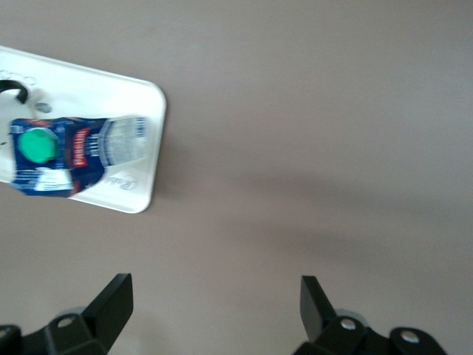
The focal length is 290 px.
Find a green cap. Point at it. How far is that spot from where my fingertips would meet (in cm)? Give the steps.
Where the fingertips would meet: pixel (219, 282), depth: about 16.4 cm
Green cap: pixel (37, 143), depth: about 27.2 cm
Ahead = object depth - fingertip depth = 27.2 - 16.4 = 10.8 cm
Right of the fingertips: about -18.2 cm
Down from the fingertips: about -9.3 cm
Total distance = sqrt(ahead^2 + right^2 + down^2) = sqrt(10.8^2 + (-18.2)^2 + (-9.3)^2) = 23.1 cm
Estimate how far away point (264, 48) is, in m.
0.420
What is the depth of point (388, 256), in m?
0.485
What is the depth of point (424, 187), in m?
0.453
